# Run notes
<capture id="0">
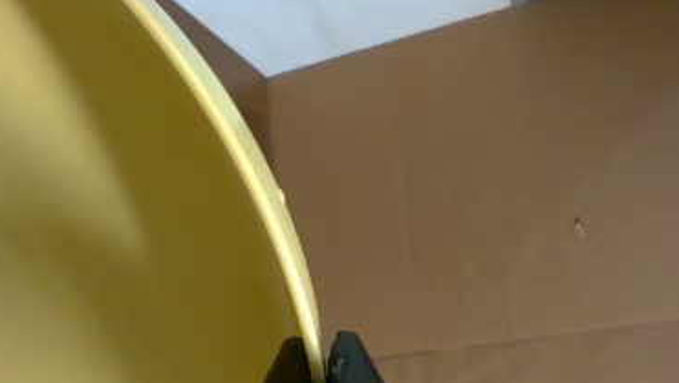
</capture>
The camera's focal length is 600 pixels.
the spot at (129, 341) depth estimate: 13.5 cm.
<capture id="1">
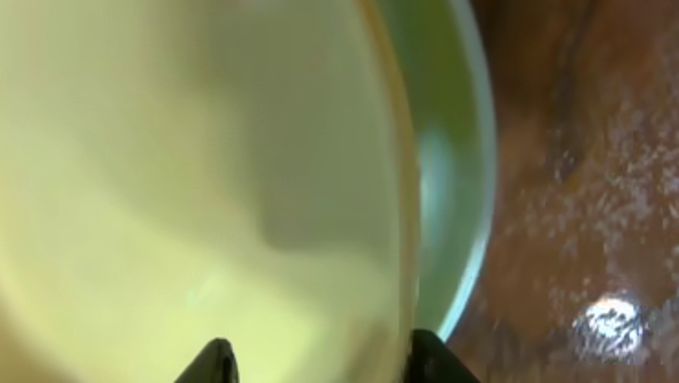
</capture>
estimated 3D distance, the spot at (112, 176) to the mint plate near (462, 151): 10.1 cm.
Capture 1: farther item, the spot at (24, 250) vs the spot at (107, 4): The spot at (24, 250).
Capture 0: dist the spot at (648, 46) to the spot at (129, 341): 71.0 cm.
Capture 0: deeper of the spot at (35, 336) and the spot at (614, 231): The spot at (614, 231).
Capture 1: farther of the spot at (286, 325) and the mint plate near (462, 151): The spot at (286, 325).
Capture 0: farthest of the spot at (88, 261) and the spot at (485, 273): The spot at (485, 273).
